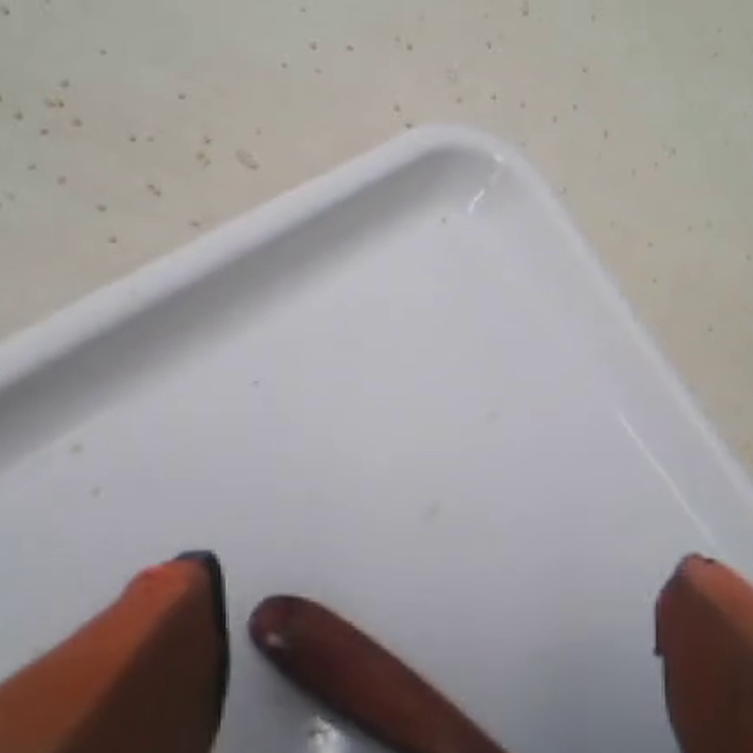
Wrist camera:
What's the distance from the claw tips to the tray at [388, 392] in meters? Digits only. 0.076
